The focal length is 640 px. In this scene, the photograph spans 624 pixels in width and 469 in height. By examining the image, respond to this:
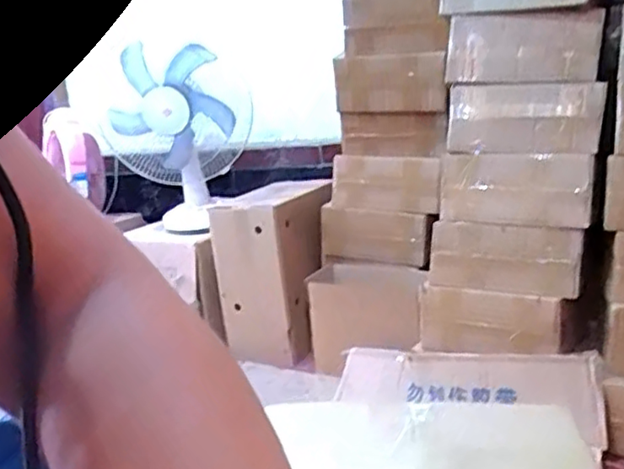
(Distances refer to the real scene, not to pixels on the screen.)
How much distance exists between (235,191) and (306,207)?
0.362 meters

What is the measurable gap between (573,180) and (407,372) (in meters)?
0.470

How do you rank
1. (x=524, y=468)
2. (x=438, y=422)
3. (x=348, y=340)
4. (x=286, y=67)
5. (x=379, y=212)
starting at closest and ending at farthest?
1. (x=524, y=468)
2. (x=438, y=422)
3. (x=348, y=340)
4. (x=379, y=212)
5. (x=286, y=67)

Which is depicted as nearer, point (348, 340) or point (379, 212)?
point (348, 340)

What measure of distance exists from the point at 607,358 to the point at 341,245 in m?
0.647

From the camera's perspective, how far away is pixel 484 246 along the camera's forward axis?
1.150 metres

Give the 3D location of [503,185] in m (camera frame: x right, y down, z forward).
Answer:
(0.342, -0.088, 1.144)

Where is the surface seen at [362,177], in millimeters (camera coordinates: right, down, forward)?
(122, -138, 1557)

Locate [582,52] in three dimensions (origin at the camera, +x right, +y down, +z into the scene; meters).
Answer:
(0.465, -0.313, 1.105)

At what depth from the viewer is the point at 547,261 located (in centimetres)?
109.4

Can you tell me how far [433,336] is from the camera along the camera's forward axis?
1.233 metres

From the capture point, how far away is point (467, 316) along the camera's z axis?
1218 mm

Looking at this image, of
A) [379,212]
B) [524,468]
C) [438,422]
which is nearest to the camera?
[524,468]

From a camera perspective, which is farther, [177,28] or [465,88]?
[177,28]

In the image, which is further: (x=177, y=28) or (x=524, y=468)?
(x=177, y=28)

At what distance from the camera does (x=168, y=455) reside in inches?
8.61

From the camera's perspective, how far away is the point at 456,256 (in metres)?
1.168

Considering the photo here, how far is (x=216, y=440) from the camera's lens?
0.229 m

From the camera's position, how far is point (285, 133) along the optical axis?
183.0cm

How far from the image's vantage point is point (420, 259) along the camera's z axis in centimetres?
144.2

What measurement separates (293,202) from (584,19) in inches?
30.80

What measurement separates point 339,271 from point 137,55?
749 millimetres

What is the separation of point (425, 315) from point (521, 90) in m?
0.453
